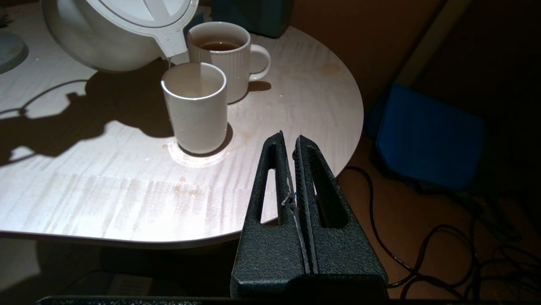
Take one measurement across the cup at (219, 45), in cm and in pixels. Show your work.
True size ≈ 11.0 cm
Edges: (200, 24), (251, 81)
Size in pixels = √((251 - 200)² + (81 - 24)²) = 76 px
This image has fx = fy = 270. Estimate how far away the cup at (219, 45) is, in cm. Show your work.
Depth = focal length · true size / size in pixels = 270 · 11.0 / 76 = 39.1 cm
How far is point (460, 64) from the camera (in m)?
0.704
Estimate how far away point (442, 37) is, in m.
0.658
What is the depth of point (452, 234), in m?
0.669
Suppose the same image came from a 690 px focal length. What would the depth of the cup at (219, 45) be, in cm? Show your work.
Depth = focal length · true size / size in pixels = 690 · 11.0 / 76 = 99.9 cm
